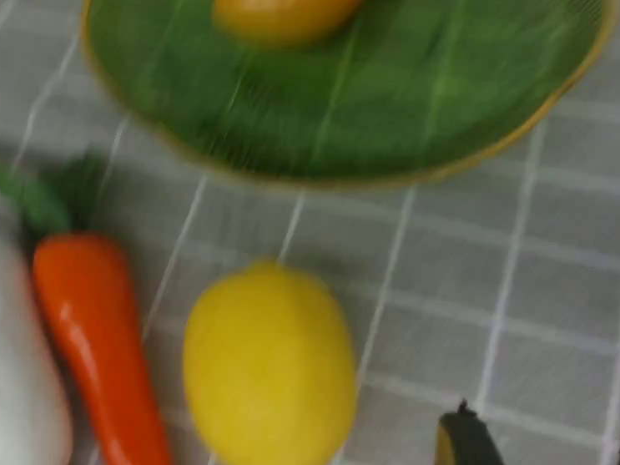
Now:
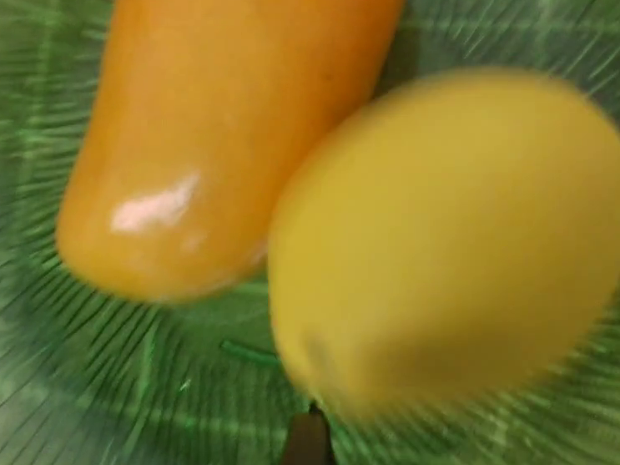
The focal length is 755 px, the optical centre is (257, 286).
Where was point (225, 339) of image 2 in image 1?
[294, 89]
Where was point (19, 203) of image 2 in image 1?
[185, 6]
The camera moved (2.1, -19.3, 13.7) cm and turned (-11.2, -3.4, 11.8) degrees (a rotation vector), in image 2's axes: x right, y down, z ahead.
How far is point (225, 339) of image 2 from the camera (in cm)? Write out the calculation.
Same point in image 1: (294, 89)
Lens distortion: small
Without the rotation = (294, 89) rotated by (11.2, 3.4, -11.8) degrees = (283, -88)
Parallax in y = -88 - 339 = -427 px
Pixels from centre = -88 - 286 = -374 px
Depth = (focal length * move down - pixels from centre * move ahead) / parallax = (755 * (-19.3) - (-374) * 13.7) / (-427) = (-14571.5 - (-5123.8)) / (-427) = -9447.7 / (-427) = 22.1 cm
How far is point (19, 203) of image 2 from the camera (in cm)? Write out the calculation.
Same point in image 1: (185, 6)
Lens distortion: small
Without the rotation = (185, 6) rotated by (11.2, 3.4, -11.8) degrees = (148, -155)
Parallax in y = -155 - 203 = -358 px
Pixels from centre = -155 - 286 = -441 px
Depth = (focal length * move down - pixels from centre * move ahead) / parallax = (755 * (-19.3) - (-441) * 13.7) / (-358) = (-14571.5 - (-6041.7)) / (-358) = -8529.8 / (-358) = 23.8 cm
